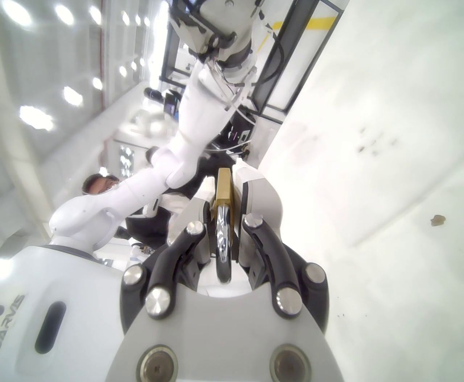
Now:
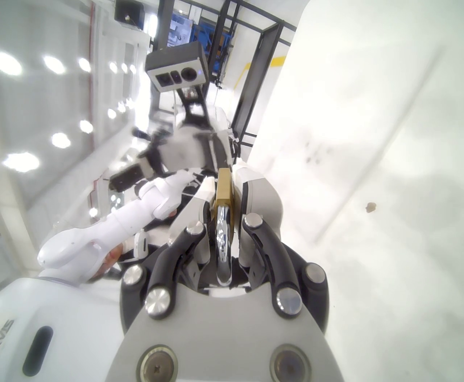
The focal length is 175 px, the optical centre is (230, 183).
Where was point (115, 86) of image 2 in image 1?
[127, 40]
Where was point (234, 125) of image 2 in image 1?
[256, 93]
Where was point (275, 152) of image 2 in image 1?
[313, 132]
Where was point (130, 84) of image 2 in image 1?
[143, 39]
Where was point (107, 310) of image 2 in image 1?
hidden
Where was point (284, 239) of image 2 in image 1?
[313, 232]
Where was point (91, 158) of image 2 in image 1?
[102, 117]
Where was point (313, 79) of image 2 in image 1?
[380, 48]
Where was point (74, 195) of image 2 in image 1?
[85, 154]
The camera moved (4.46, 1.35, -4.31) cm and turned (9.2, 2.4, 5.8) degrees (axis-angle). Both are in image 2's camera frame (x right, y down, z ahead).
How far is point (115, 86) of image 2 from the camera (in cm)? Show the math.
Match in image 1: (127, 40)
Lens distortion: too large to triangulate
Estimated depth ~ 441.6 cm
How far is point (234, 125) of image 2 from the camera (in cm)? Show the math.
Match in image 1: (256, 93)
Lens distortion: small
Corrected for the turn = (256, 93) rotated by (-9.2, -2.4, -5.8) degrees = (240, 125)
Shift in x = 240 - 234 = 6 px, too small to triangulate
Estimated depth ~ 152.0 cm
